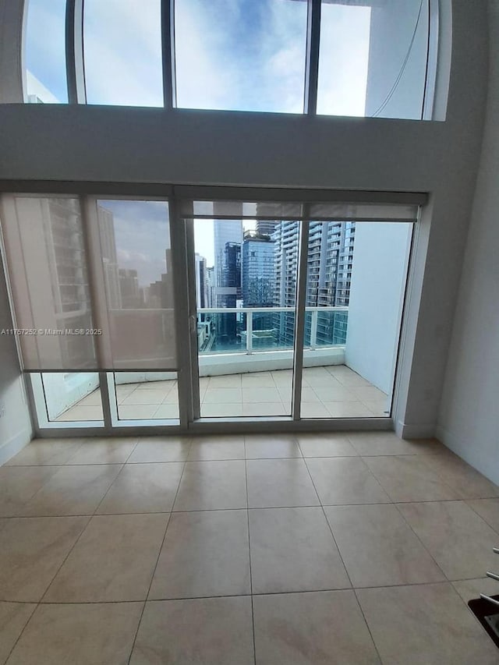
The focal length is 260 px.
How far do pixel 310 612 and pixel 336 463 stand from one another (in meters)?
1.09

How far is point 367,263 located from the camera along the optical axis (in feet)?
13.0

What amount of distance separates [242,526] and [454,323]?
235 cm

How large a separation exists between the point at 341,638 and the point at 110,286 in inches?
99.2

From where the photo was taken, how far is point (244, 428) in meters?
2.56

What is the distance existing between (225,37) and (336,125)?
117cm

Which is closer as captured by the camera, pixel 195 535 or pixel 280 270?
pixel 195 535

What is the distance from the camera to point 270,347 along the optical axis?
4.12 m

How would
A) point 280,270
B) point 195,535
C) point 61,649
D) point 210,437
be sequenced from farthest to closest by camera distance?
point 280,270 → point 210,437 → point 195,535 → point 61,649

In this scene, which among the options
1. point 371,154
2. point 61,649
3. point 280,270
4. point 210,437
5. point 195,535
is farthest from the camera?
point 280,270

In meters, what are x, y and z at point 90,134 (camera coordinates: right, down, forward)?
(-1.19, -1.48, 1.95)

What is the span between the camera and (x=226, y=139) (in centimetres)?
200

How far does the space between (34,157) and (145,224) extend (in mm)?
879

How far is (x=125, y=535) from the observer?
152cm

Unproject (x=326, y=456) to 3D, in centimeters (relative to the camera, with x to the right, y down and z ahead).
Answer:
(66, 106, 222)

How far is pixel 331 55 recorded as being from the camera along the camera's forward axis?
2.12m

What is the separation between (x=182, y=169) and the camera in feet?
6.62

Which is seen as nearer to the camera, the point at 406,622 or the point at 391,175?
the point at 406,622

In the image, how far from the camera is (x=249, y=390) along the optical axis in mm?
3551

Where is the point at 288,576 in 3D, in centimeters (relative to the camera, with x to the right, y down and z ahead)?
(19, 122, 130)

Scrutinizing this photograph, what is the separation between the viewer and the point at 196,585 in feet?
4.16

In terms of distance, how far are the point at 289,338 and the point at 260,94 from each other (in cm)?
230
